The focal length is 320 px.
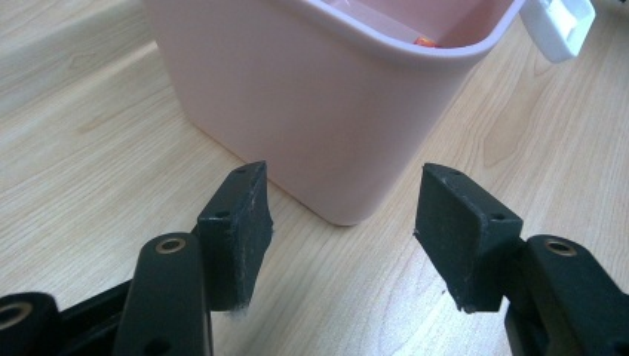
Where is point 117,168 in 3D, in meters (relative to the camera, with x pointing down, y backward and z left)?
(-0.006, -0.195, 0.120)

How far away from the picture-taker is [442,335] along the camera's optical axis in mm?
168

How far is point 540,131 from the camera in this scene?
25.2 cm

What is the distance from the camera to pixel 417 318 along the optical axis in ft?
0.562

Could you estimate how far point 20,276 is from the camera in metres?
0.160

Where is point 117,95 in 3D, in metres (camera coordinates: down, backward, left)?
(-0.058, -0.224, 0.138)

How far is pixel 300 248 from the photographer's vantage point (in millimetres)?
183

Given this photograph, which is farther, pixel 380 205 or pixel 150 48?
pixel 150 48

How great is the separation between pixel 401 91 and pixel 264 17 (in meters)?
0.045

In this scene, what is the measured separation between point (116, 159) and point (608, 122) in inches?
14.65

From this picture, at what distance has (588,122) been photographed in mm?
262

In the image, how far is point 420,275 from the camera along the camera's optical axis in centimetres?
18.3

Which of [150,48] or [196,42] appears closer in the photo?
[196,42]

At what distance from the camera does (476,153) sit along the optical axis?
234 mm

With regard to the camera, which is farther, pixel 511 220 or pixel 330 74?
pixel 330 74

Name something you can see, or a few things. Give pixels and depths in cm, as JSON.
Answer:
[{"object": "box", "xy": [319, 95], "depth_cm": 11.6}]

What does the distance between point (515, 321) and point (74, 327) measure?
0.290 feet

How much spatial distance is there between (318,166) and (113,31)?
0.736ft
